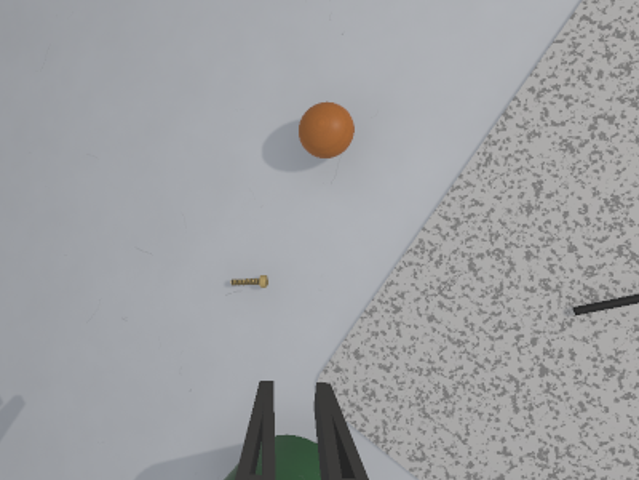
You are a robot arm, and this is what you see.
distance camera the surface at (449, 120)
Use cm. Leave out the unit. 35.0
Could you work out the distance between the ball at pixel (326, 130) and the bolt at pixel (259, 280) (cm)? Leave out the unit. 12.1
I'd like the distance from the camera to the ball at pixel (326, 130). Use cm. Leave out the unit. 32.6
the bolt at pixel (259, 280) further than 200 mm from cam Yes
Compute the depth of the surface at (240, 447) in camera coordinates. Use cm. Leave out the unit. 36.4
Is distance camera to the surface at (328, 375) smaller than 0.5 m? Yes
